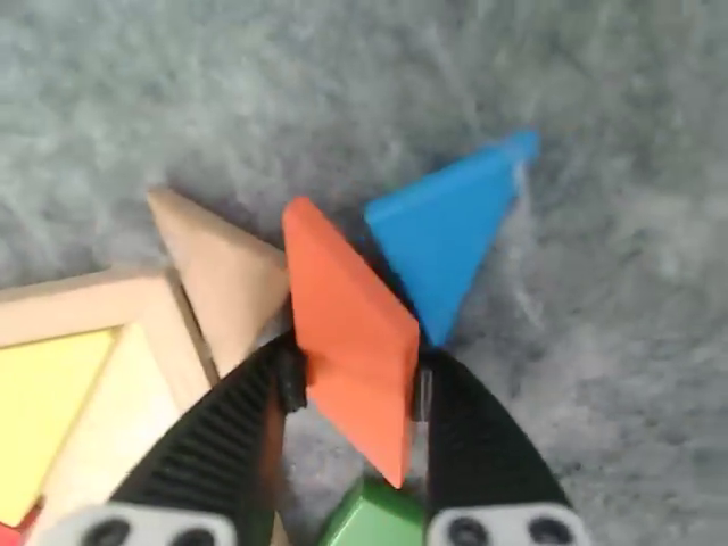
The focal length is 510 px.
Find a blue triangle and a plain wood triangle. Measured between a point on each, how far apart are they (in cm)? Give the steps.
Blue triangle: pixel (449, 228), depth ≈ 9.9 cm
Plain wood triangle: pixel (222, 274), depth ≈ 10.7 cm
Gap across the image ≈ 4.7 cm
Depth gap = 10.7 − 9.9 = 0.8 cm
Distance = √(gap across the image² + depth gap²) = √(4.7² + 0.8²) = 4.8 cm
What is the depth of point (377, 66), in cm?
9.4
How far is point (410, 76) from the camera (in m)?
0.094
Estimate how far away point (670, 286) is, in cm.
10.7
